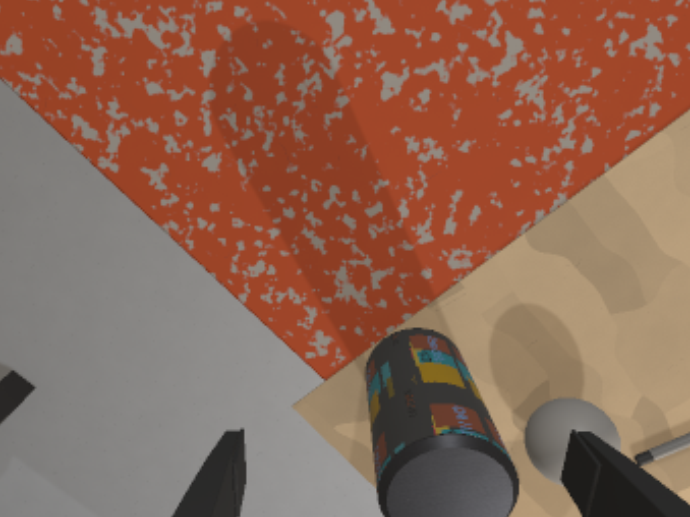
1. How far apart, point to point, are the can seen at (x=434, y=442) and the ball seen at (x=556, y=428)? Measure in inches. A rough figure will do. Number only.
5
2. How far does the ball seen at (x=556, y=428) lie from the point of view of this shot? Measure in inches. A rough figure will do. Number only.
13
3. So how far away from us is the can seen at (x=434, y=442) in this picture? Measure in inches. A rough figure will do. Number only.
9
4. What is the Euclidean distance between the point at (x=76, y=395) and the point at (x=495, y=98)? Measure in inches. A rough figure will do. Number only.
55
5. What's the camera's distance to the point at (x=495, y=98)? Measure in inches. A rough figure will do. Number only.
12
